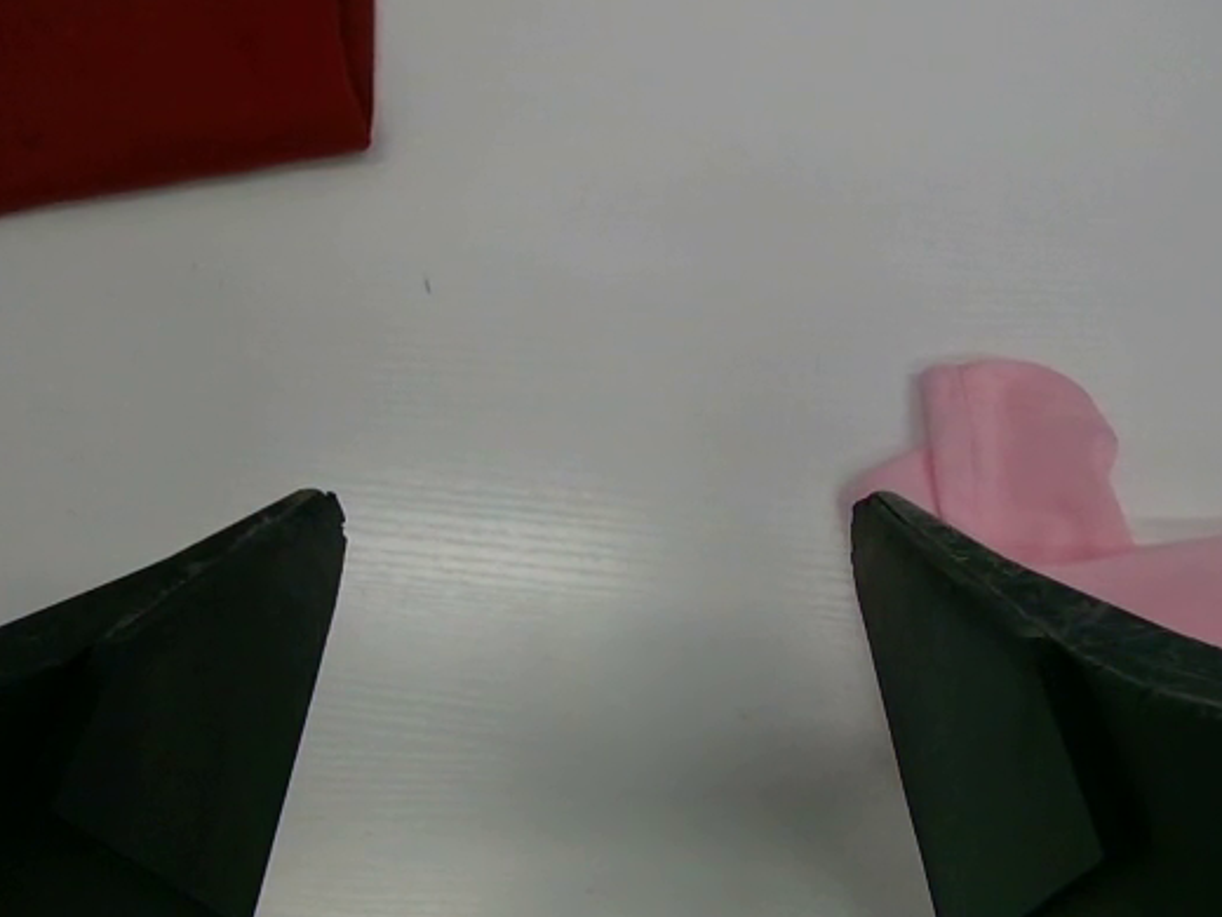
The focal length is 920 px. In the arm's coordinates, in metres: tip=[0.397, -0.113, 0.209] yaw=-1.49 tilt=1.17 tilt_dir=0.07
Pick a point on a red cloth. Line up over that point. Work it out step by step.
Red cloth: at (118, 5)
Going straight down, the gripper lands at: (608, 600)
Offset right in the picture ≈ -0.193 m
Offset up in the picture ≈ 0.228 m
Picture right, in the arm's axes = (cos(yaw), sin(yaw)) = (cos(-1.49), sin(-1.49)) = (0.081, -0.997)
Picture up, in the arm's axes = (-sin(yaw), cos(yaw)) = (0.997, 0.081)
Move = offset right * picture right + offset up * picture up = -0.193 * (0.081, -0.997) + 0.228 * (0.997, 0.081) = (0.212, 0.211) m
Target = tip + move = (0.397, -0.113) + (0.212, 0.211) = (0.609, 0.098) m
Length of the move = sqrt(0.212^2 + 0.211^2) = 0.299 m
Lined up to begin with (within 0.02 m)? 0.299 >= 0.02, so no
